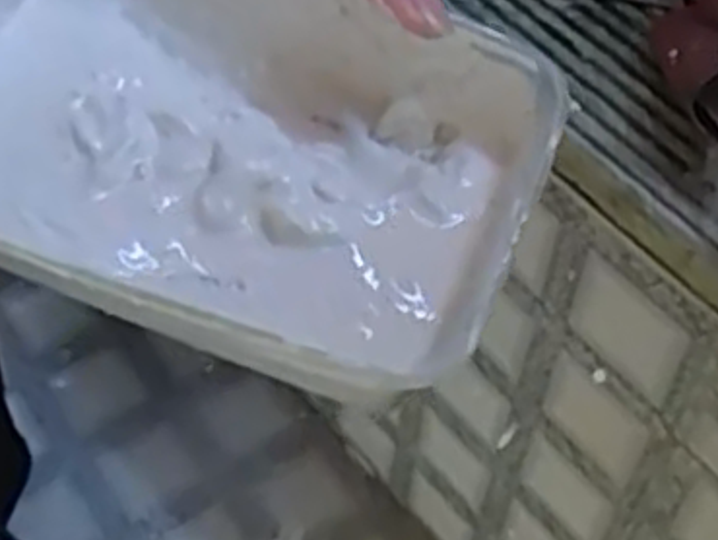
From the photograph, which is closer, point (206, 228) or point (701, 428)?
point (206, 228)

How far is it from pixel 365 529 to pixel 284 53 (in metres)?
0.800

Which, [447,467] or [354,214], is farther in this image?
[447,467]

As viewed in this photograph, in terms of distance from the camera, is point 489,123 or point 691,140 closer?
point 489,123

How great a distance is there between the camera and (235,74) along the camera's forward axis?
0.368 m

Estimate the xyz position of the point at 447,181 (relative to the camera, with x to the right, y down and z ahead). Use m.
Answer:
(0.026, -0.026, 0.355)

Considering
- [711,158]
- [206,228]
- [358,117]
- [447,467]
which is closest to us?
[206,228]

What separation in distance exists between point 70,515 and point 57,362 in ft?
0.541

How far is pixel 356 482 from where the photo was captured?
112.8 centimetres

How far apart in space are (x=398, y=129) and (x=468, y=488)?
65.6cm

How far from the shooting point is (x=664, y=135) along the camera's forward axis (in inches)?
26.36

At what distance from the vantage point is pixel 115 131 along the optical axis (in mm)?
339

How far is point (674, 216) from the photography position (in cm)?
63.8

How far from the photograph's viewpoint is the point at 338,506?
111.8cm

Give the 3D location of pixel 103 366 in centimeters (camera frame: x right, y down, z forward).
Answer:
(-24.0, 9.0, 119.0)

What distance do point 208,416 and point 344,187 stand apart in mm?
843

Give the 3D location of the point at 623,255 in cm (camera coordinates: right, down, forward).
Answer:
(14.5, -0.8, 66.6)

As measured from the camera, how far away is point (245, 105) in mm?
361

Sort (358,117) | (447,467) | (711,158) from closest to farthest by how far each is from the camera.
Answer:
1. (358,117)
2. (711,158)
3. (447,467)

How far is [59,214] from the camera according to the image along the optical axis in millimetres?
327

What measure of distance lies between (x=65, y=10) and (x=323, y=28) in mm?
77

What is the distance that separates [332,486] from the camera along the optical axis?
112.7 cm

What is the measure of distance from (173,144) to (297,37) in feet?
0.164
